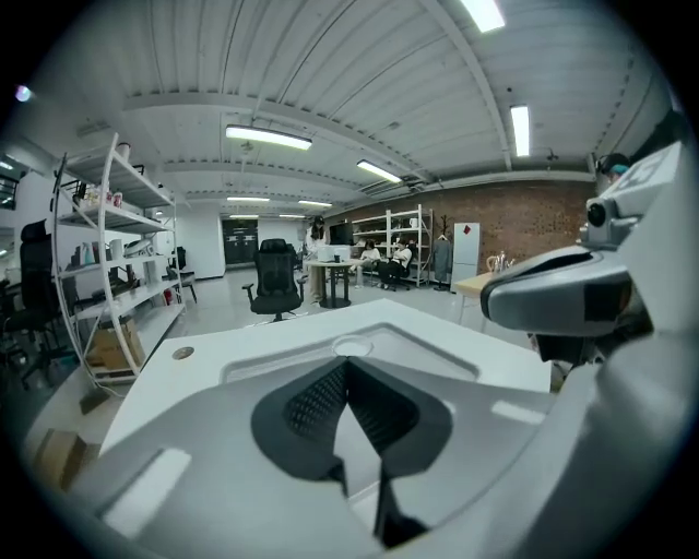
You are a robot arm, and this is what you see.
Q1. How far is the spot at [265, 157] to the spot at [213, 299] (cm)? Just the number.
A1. 268.8

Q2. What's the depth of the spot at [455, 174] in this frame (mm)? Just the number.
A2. 2699

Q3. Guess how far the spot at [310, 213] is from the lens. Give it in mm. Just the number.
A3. 5231

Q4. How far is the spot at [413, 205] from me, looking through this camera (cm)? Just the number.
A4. 360.1

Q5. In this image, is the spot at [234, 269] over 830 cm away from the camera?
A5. no

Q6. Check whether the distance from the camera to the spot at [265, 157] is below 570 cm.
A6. yes

